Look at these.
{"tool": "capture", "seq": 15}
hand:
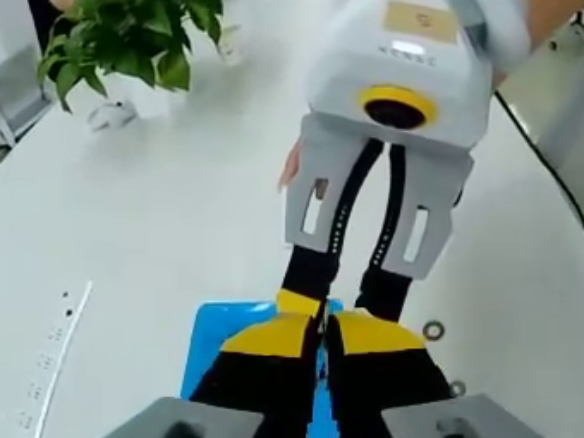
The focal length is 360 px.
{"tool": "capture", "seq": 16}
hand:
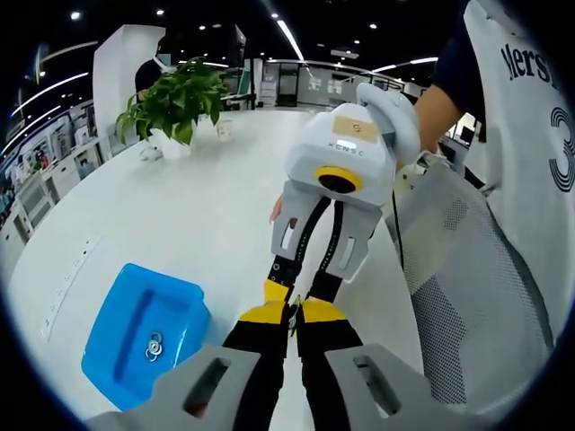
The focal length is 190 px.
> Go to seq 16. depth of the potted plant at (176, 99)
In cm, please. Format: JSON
{"answer_cm": 36.5}
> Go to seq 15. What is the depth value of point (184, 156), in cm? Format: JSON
{"answer_cm": 56.0}
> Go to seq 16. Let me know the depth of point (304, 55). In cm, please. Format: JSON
{"answer_cm": 455.9}
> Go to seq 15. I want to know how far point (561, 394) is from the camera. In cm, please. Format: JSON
{"answer_cm": 20.9}
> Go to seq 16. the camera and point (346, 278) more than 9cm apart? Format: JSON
{"answer": true}
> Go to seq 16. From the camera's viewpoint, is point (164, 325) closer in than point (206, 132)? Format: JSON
{"answer": true}
